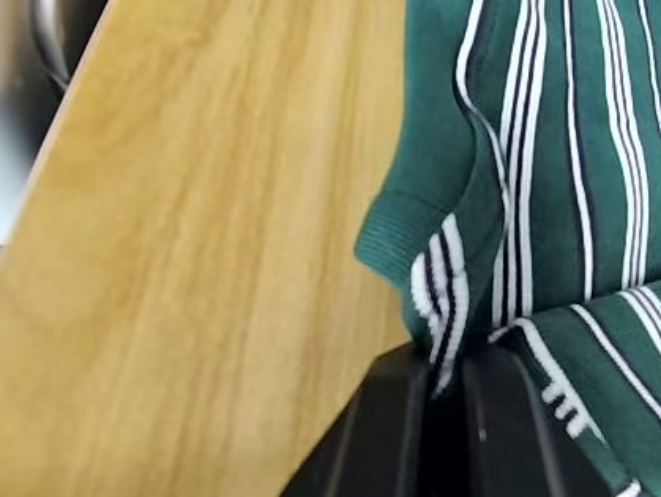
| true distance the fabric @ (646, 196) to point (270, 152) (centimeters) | 11.6 |
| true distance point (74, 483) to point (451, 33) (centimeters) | 14.2 |
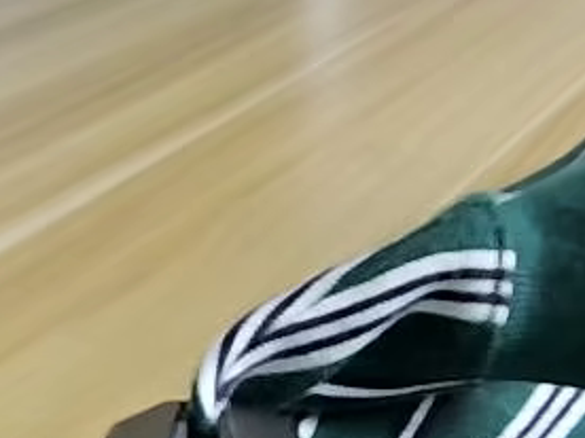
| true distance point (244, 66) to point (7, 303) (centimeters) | 20.8 |
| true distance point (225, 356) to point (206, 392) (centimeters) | 0.7 |
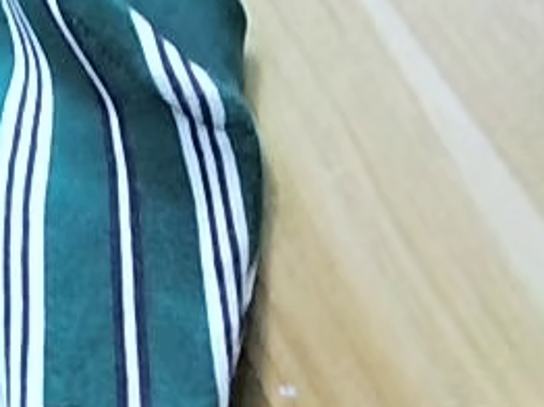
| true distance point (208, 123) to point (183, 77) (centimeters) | 0.9 |
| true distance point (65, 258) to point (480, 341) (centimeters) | 7.4 |
